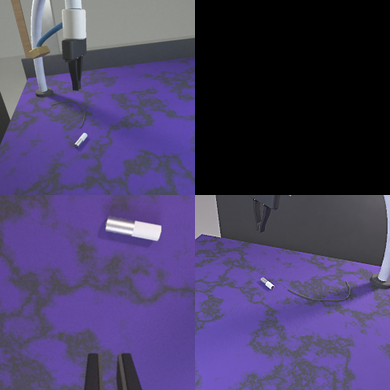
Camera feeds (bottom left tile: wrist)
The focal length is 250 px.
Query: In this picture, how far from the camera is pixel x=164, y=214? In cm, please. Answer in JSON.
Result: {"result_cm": 30.8}
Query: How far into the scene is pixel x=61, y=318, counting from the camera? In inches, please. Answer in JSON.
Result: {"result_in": 15.5}
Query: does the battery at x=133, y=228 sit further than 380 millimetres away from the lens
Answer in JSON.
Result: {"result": false}
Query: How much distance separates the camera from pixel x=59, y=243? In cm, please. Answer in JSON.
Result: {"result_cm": 33.8}
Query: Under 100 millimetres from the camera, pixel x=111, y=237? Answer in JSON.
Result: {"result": false}
